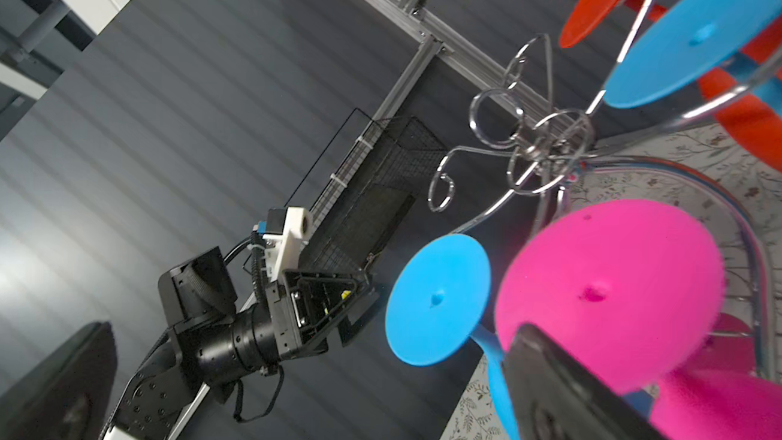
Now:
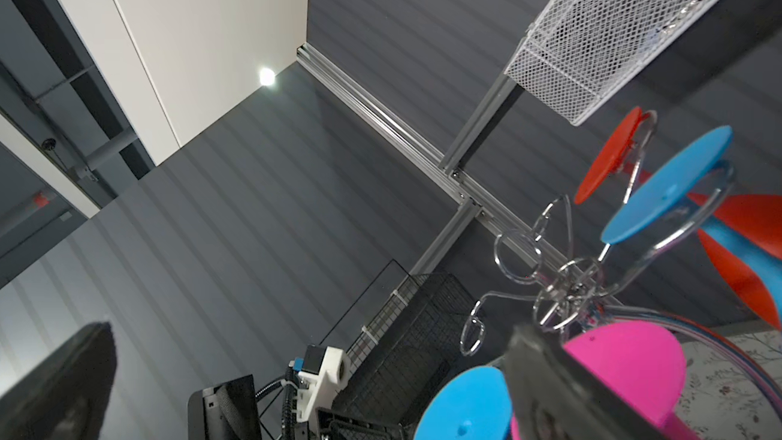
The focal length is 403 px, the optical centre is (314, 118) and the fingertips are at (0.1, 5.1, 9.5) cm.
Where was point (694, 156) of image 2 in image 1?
out of view
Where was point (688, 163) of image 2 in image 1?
out of view
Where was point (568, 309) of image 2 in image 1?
[550, 169]
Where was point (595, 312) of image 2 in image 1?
[577, 168]
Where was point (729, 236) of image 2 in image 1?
[766, 84]
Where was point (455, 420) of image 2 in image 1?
[428, 289]
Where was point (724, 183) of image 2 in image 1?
out of view
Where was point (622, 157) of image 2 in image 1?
out of view
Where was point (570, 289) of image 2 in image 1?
[552, 147]
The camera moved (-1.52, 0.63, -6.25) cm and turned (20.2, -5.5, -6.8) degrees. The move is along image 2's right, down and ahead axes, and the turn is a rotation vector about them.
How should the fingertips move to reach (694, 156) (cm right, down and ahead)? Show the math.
Same point in image 1: out of view, so can't triangulate
Estimated depth: about 19.6 cm
Right of the camera: about 18.6 cm
Down from the camera: about 1.7 cm
Offset = (right, down, depth) - fingertips = (18.6, 1.7, 19.6) - (0.1, 5.1, 9.5) = (18.5, -3.4, 10.1) cm
Between the fingers? no
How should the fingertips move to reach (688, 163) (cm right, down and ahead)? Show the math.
Same point in image 1: out of view, so can't triangulate
Estimated depth: about 19.7 cm
Right of the camera: about 18.4 cm
Down from the camera: about 2.1 cm
Offset = (right, down, depth) - fingertips = (18.4, 2.1, 19.7) - (0.1, 5.1, 9.5) = (18.3, -3.0, 10.2) cm
Between the fingers? no
